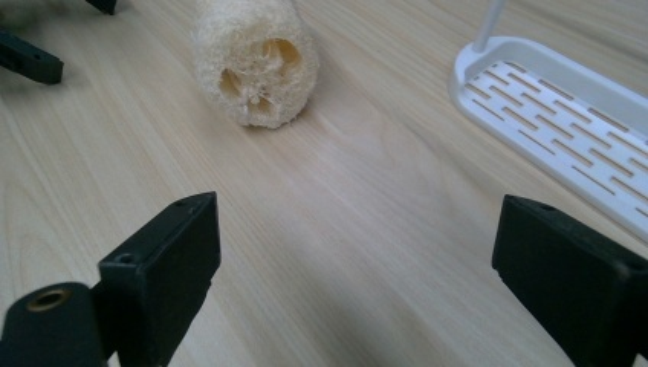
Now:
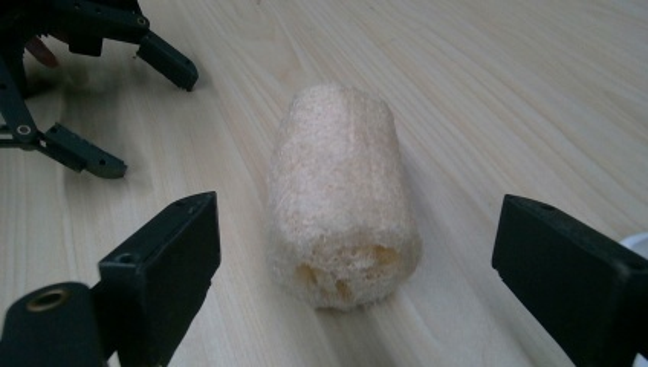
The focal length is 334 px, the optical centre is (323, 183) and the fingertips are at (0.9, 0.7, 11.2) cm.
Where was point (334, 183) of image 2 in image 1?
[239, 1]
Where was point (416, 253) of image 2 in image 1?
[312, 50]
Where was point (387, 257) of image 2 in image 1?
[291, 57]
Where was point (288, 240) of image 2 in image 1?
[209, 44]
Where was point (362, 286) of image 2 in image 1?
[280, 96]
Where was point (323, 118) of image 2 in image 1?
out of view
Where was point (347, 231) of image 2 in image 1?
[251, 22]
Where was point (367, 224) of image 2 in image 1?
[266, 17]
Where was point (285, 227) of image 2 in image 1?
[206, 37]
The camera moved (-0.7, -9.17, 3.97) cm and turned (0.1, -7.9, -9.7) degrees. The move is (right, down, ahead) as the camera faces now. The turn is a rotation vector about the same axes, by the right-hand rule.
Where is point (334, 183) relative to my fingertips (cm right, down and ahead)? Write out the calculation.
In image 1: (239, 1)
Lens distortion: small
With the camera's turn undone = (239, 1) rotated by (-0.1, 7.9, 9.7) degrees = (317, -2)
Shift in y = -2 - 183 = -185 px
Pixels from centre = -2 - 183 = -185 px
Depth = (focal length · move down - pixels from centre · move ahead) / shift = (334 · (-9.17) - (-185) · 3.97) / (-185) = (-3062.78 - (-734.45)) / (-185) = -2328.33 / (-185) = 12.6 cm
Right of the camera = (x - centre x) · depth / focal length = (334 - 323) · 12.6 / 334 = 0.4 cm
Down from the camera = (y - centre y) · depth / focal length = (183 - 183) · 12.6 / 334 = 0.0 cm
Offset = (right, down, depth) - fingertips = (0.4, 0.0, 12.6) - (0.9, 0.7, 11.2) = (-0.5, -0.7, 1.4) cm
Would closing now pinch that exact spot? maybe
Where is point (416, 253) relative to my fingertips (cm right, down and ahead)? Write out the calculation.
In image 1: (312, 50)
Lens distortion: small
With the camera's turn undone = (312, 50) rotated by (-0.1, 7.9, 9.7) degrees = (381, 53)
Shift in y = 53 - 253 = -200 px
Pixels from centre = 53 - 183 = -130 px
Depth = (focal length · move down - pixels from centre · move ahead) / shift = (334 · (-9.17) - (-130) · 3.97) / (-200) = (-3062.78 - (-516.1)) / (-200) = -2546.68 / (-200) = 12.7 cm
Right of the camera = (x - centre x) · depth / focal length = (416 - 323) · 12.7 / 334 = 3.5 cm
Down from the camera = (y - centre y) · depth / focal length = (253 - 183) · 12.7 / 334 = 2.7 cm
Offset = (right, down, depth) - fingertips = (3.5, 2.7, 12.7) - (0.9, 0.7, 11.2) = (2.6, 2.0, 1.5) cm
Would closing now pinch that exact spot? no
